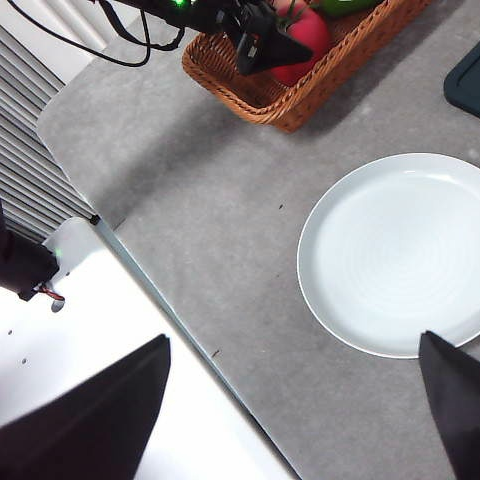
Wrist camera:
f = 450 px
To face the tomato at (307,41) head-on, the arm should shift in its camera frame up.
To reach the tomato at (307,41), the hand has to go right.
